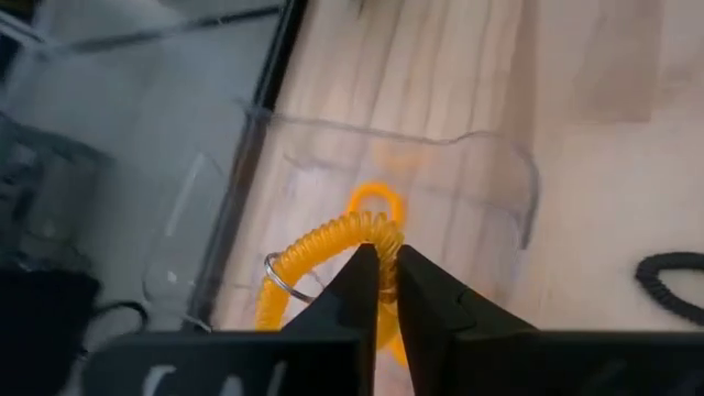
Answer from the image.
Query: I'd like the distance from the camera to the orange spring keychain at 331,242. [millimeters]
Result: 108 millimeters
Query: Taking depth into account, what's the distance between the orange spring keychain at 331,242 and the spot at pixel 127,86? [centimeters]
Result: 311.5 centimeters
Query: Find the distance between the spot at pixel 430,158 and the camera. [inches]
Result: 11.8 inches
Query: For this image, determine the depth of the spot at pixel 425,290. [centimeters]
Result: 7.4 centimeters
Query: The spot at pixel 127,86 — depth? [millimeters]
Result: 2594 millimeters
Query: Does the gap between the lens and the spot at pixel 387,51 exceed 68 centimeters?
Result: No
